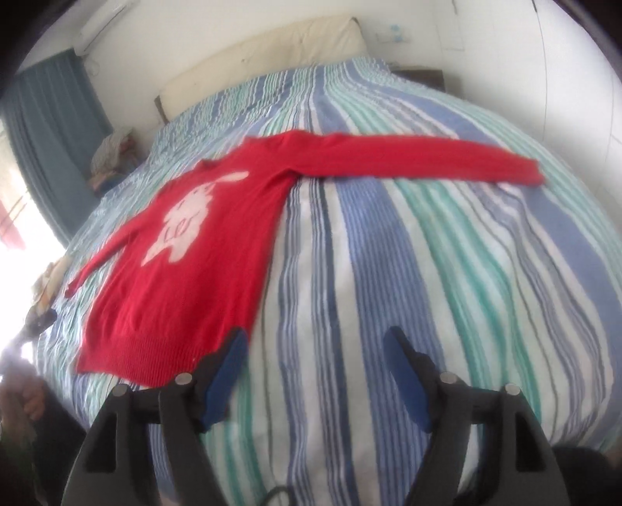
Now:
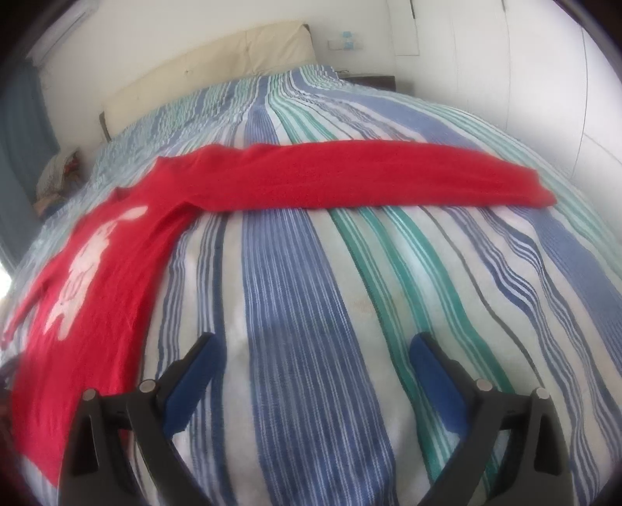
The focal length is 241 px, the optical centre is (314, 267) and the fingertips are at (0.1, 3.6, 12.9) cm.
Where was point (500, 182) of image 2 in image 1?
[508, 168]
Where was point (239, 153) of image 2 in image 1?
[321, 138]
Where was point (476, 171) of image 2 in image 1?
[492, 160]
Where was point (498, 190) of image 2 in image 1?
[505, 173]
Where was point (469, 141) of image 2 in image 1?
[490, 139]
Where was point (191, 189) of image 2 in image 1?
[290, 160]
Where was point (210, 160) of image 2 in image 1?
[298, 141]
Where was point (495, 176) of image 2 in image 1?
[505, 164]
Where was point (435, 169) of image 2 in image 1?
[463, 158]
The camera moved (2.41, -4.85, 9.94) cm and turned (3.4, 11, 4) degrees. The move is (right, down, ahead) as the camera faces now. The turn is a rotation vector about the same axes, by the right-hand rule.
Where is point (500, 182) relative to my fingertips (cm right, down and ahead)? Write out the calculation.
Match in image 1: (508, 168)
Lens distortion: too large to triangulate
Depth ≈ 15.2 cm
Right of the camera ≈ 16.2 cm
Down from the camera ≈ -7.3 cm
Offset = (right, down, depth) - fingertips = (16.2, -7.3, 15.2) - (0.1, 3.6, 12.9) = (16.1, -10.9, 2.3) cm
Would the fingertips close on that exact spot? no
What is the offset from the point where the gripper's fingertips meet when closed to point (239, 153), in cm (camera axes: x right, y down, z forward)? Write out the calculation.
Match in image 1: (321, 138)
Lens distortion: too large to triangulate
Depth ≈ 27.3 cm
Right of the camera ≈ -9.6 cm
Down from the camera ≈ -14.6 cm
Offset = (right, down, depth) - fingertips = (-9.6, -14.6, 27.3) - (0.1, 3.6, 12.9) = (-9.7, -18.2, 14.4) cm
Would the fingertips close on that exact spot? no
